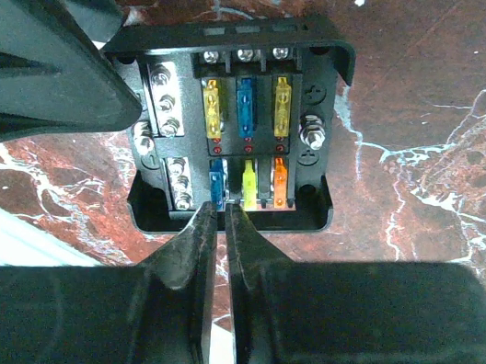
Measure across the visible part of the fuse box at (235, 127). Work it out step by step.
Physical span ≈ 8.1 cm
Opposite edges: (129, 133), (331, 122)
Apparent span = √((331 − 129)² + (133 − 122)²) = 202 px
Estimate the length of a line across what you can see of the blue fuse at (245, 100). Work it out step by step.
Physical span ≈ 2.2 cm
Opposite edges: (245, 78), (245, 137)
Apparent span = 137 − 78 = 59 px
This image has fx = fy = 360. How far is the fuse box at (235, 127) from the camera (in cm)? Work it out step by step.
Depth = focal length × physical span ÷ apparent span = 360 × 8.1 ÷ 202 = 14.4 cm
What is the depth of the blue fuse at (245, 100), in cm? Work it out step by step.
Depth = focal length × physical span ÷ apparent span = 360 × 2.2 ÷ 59 = 13.4 cm
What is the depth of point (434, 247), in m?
0.208
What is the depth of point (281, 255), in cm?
8.8
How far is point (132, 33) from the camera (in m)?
0.127
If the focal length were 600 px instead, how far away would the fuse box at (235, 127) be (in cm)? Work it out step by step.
Depth = focal length × physical span ÷ apparent span = 600 × 8.1 ÷ 202 = 24.1 cm
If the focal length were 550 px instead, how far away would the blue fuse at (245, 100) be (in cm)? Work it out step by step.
Depth = focal length × physical span ÷ apparent span = 550 × 2.2 ÷ 59 = 20.5 cm
